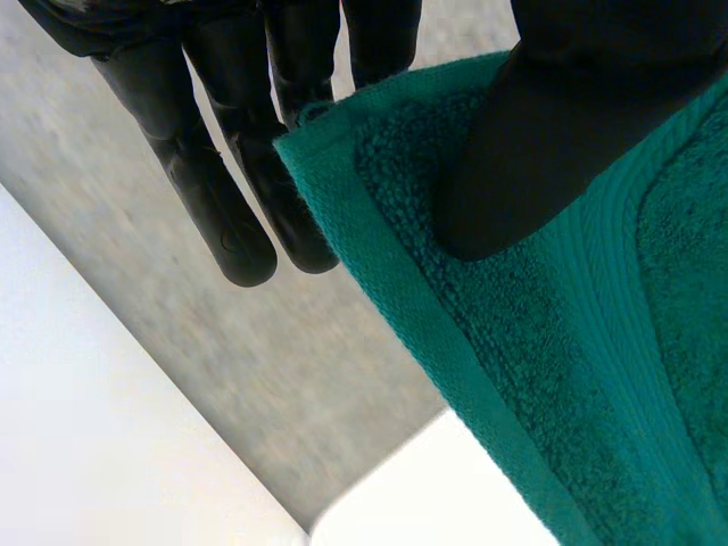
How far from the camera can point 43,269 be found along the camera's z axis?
59.8 centimetres

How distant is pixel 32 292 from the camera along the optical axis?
54.4 cm

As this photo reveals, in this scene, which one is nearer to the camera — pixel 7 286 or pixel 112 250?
pixel 7 286

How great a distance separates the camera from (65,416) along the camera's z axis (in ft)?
1.47

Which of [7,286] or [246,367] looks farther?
[246,367]

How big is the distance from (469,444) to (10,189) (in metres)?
0.76

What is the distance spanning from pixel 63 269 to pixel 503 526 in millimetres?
662

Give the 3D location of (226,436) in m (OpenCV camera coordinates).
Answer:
(-0.221, 0.255, 0.709)

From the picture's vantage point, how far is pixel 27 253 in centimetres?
59.0

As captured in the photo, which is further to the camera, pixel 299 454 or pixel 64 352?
pixel 299 454

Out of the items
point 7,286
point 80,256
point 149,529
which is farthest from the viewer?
point 80,256

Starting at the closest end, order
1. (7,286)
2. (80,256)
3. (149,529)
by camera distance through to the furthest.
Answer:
(149,529)
(7,286)
(80,256)

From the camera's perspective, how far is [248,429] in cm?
71.5

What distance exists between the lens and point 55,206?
2.147ft

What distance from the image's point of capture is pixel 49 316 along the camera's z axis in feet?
1.77

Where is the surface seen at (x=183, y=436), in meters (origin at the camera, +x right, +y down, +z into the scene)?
(-0.246, 0.217, 0.603)

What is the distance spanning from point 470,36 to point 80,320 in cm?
72.3

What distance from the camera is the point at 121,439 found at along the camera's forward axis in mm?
491

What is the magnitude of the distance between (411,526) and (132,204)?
0.60m

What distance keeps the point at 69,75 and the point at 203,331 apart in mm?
421

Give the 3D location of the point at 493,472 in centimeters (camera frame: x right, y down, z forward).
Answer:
(15.6, 23.9, 54.1)

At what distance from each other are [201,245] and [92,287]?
172mm

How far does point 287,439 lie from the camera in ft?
2.38
